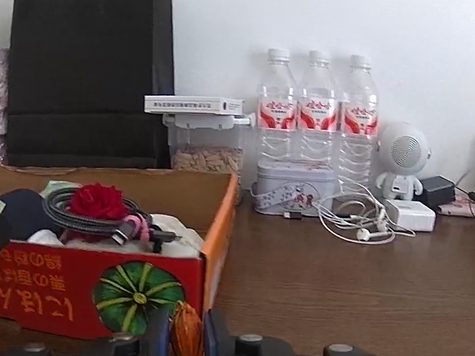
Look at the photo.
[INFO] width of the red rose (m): 0.044
